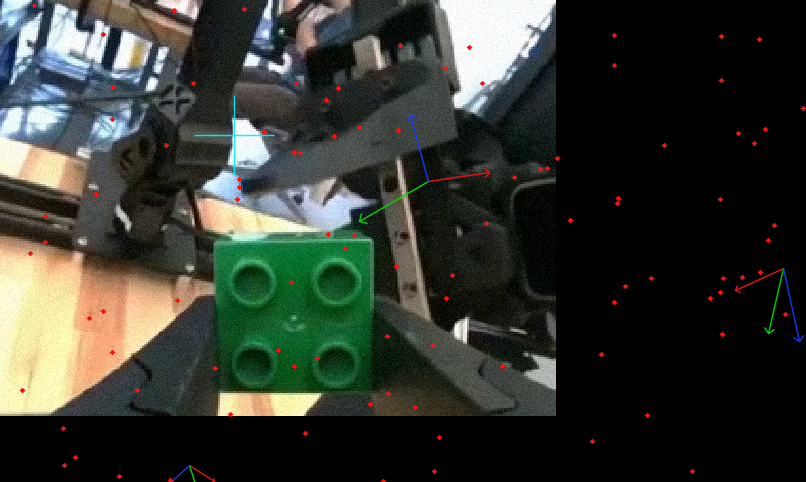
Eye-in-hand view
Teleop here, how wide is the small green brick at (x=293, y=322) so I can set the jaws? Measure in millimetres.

About 31 millimetres

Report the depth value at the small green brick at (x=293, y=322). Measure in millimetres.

About 99 millimetres

